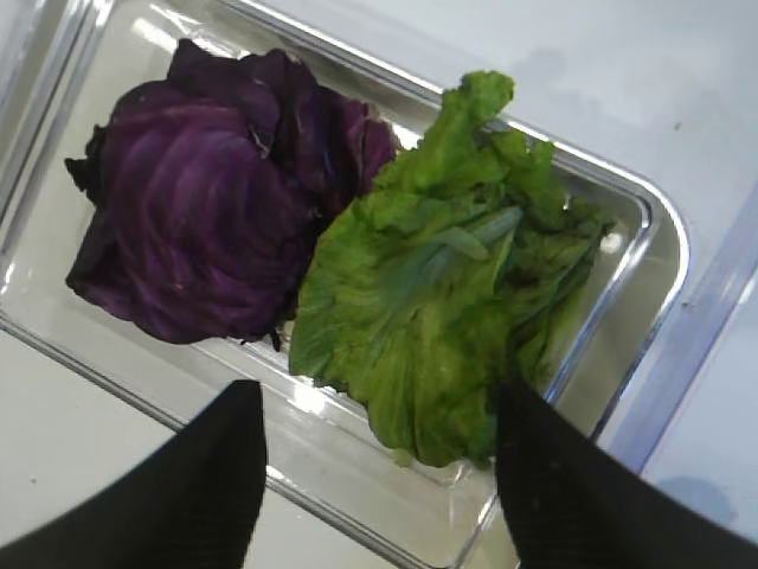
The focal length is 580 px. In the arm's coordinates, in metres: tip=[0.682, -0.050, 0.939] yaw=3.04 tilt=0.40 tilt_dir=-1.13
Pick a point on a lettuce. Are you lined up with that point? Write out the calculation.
Lettuce: pixel (444, 292)
Spot straight below the gripper: (429, 356)
Gap right in the picture ~ 0.005 m
Gap up in the picture ~ 0.023 m
Picture right, in the arm's axes = (cos(yaw), sin(yaw)) = (cos(3.04), sin(3.04)) = (-0.995, 0.101)
Picture up, in the arm's axes = (-sin(yaw), cos(yaw)) = (-0.101, -0.995)
Move = gap right * picture right + gap up * picture up = 0.005 * (-0.995, 0.101) + 0.023 * (-0.101, -0.995) = (-0.007, -0.022) m
New position = tip + move = (0.682, -0.050) + (-0.007, -0.022) = (0.675, -0.072) m
Length of the move = sqrt((-0.007)**2 + (-0.022)**2) = 0.023 m
Lined up (within 0.02 m)? 0.023 >= 0.02, so no
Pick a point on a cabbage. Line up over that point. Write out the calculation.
Cabbage: pixel (196, 196)
Spot straight below the gripper: (429, 356)
Gap right in the picture ~ -0.077 m
Gap up in the picture ~ 0.053 m
Picture right, in the arm's axes = (cos(yaw), sin(yaw)) = (cos(3.04), sin(3.04)) = (-0.995, 0.101)
Picture up, in the arm's axes = (-sin(yaw), cos(yaw)) = (-0.101, -0.995)
Move = gap right * picture right + gap up * picture up = -0.077 * (-0.995, 0.101) + 0.053 * (-0.101, -0.995) = (0.071, -0.061) m
New position = tip + move = (0.682, -0.050) + (0.071, -0.061) = (0.753, -0.111) m
Length of the move = sqrt(0.071**2 + (-0.061)**2) = 0.094 m
Lined up already (within 0.02 m)? 0.094 >= 0.02, so no
